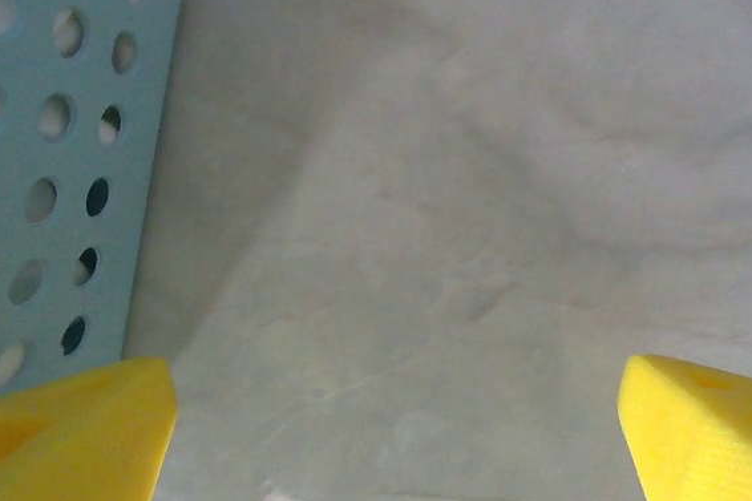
Am I supposed to move up or down in my camera frame to point at the light-blue perforated plastic basket at (53, 67)?
Up.
Forward distance along the gripper's pointing direction, fingertips to the light-blue perforated plastic basket at (53, 67) (mm)? A rough figure will do.
31 mm.
How much lateral travel brings the tool tip in line with the light-blue perforated plastic basket at (53, 67) (mm)? A rough figure will do.
65 mm left.
